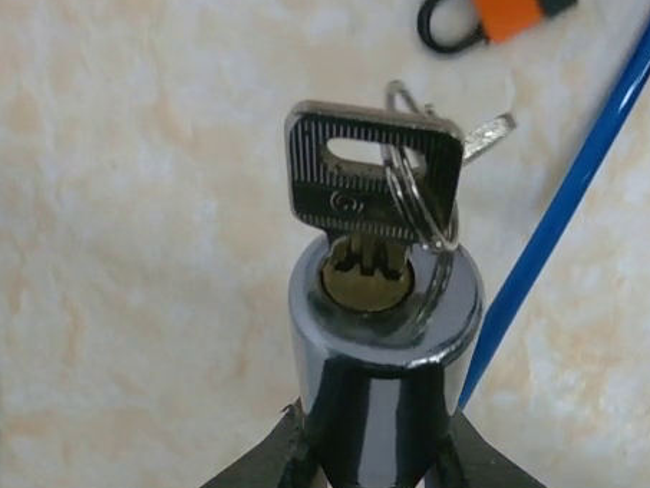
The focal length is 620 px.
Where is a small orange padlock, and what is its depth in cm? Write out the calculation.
Pixel: (512, 9)
Edge pixels: (418, 17), (548, 17)
Size in the image = 548 - 418 = 130 px
Physical size ~ 6.2 cm
Depth = focal length * physical size / size in the image = 620 * 6.2 / 130 = 29.6 cm
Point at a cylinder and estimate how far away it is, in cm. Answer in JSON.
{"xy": [382, 362], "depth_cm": 8.7}
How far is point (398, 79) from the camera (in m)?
0.320
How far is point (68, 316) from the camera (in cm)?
43.2
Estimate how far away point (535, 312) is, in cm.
33.9
